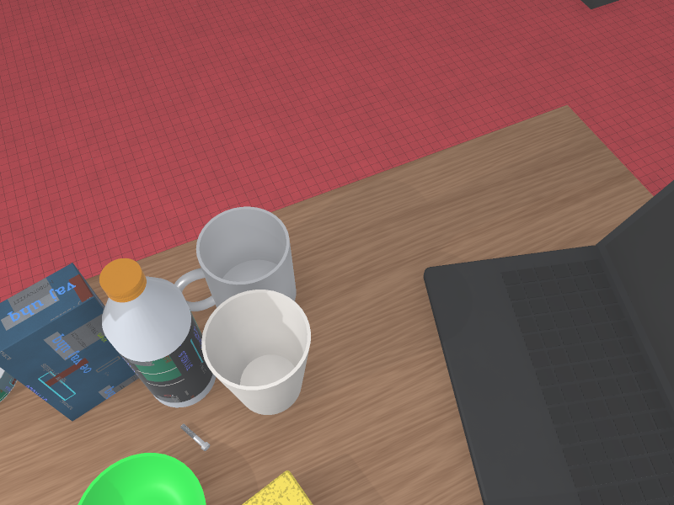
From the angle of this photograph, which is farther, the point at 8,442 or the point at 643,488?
the point at 8,442

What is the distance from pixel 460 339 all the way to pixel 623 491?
194 millimetres

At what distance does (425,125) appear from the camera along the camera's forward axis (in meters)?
1.84

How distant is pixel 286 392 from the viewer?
0.51 meters

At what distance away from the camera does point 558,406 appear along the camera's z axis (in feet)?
1.84

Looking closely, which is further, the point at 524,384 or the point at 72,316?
the point at 524,384

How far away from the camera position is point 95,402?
57.0 centimetres

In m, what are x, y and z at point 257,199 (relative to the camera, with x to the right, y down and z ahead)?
(-0.229, -0.154, 1.685)

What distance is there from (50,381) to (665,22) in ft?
7.68

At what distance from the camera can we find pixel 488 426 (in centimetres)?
55.2

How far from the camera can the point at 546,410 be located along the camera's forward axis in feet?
1.83

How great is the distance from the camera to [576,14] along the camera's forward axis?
2.13 m

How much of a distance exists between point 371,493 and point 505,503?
0.12 m

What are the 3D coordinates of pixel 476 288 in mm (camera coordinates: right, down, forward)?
(150, 39, 631)

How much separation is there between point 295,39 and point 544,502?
1852 mm

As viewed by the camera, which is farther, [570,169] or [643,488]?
[570,169]

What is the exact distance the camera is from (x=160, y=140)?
1.81m

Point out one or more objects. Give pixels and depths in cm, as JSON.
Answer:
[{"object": "bolt", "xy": [195, 438], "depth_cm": 55.2}, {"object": "mug", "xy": [242, 257], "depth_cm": 64.9}]
